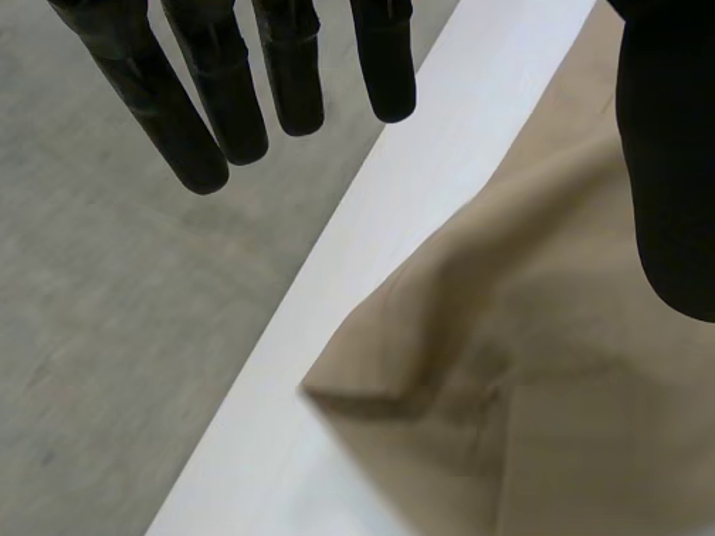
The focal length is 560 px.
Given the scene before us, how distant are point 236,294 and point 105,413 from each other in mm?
152

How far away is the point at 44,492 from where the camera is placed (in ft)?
1.471

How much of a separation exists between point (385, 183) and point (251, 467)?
28.5 cm

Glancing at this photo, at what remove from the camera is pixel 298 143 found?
0.593 meters

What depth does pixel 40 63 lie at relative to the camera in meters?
0.475

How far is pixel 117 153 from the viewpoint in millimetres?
500

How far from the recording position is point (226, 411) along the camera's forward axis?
502 mm

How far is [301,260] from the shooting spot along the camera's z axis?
0.581m

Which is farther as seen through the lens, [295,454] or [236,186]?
[236,186]

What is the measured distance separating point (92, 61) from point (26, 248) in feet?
0.564

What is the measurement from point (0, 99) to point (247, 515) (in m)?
0.376

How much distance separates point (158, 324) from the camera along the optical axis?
0.504 m

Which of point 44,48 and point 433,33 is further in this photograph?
point 433,33

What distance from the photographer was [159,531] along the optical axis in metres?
0.458

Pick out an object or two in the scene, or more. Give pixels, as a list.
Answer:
- shorts (571,414)

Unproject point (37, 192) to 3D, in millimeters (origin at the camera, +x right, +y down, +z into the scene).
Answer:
(-259, -62, 465)

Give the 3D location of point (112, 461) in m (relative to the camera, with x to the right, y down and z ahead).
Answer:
(-0.205, 0.163, 0.475)
